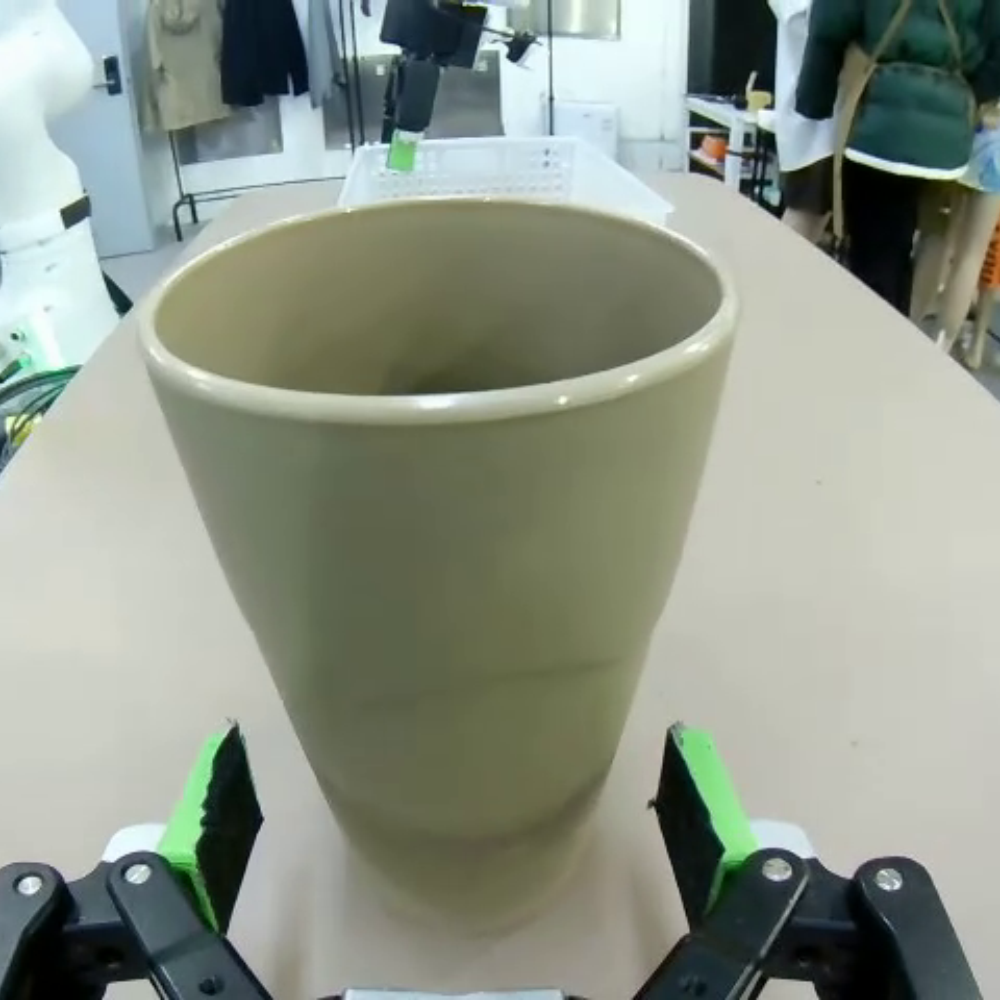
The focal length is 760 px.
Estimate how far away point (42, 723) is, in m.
0.233
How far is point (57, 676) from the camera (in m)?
0.251
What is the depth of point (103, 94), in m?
2.924
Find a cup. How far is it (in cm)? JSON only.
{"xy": [440, 523], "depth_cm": 7.7}
